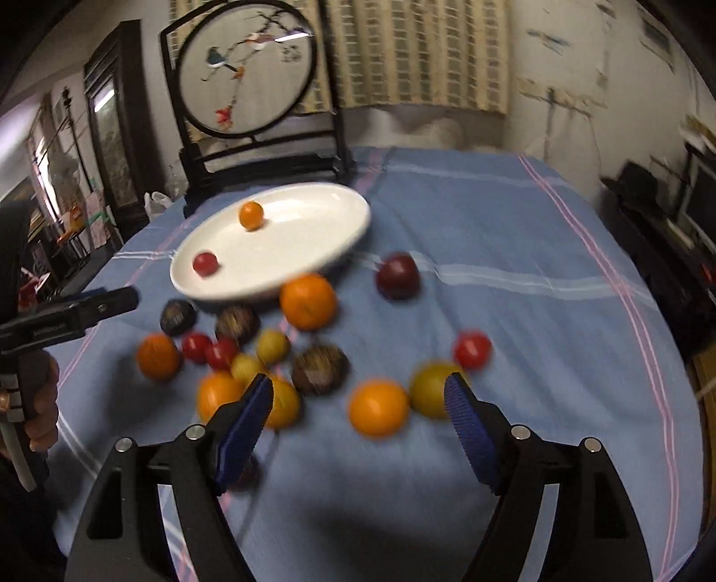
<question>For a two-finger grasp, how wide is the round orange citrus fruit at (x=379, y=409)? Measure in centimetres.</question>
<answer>Best guess: 3.5 centimetres.</answer>
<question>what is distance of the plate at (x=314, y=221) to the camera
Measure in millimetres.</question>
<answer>358 millimetres or so.</answer>
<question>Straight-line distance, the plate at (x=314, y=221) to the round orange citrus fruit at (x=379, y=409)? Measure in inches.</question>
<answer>roughly 11.1 inches</answer>
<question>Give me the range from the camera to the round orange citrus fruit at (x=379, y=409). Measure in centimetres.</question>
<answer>About 14.7 centimetres from the camera.</answer>
